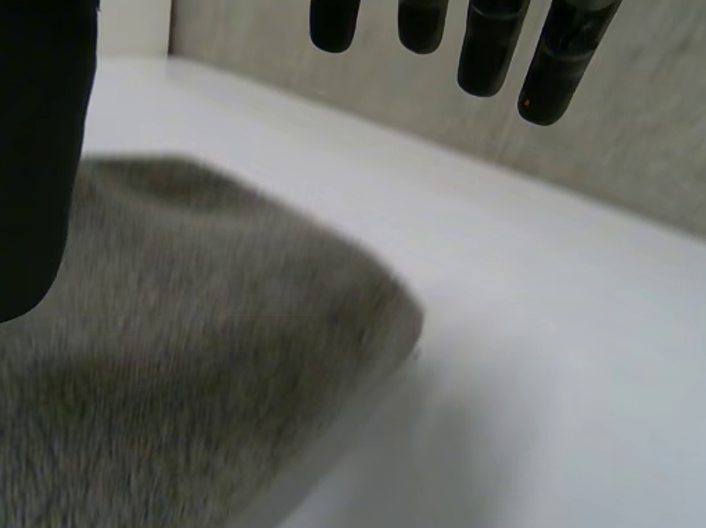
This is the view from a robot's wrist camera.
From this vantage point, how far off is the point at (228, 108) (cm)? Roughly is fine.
66 cm

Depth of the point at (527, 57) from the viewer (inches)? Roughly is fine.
24 in

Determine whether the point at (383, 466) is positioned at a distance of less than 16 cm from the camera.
no

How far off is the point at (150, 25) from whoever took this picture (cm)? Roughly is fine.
82 cm

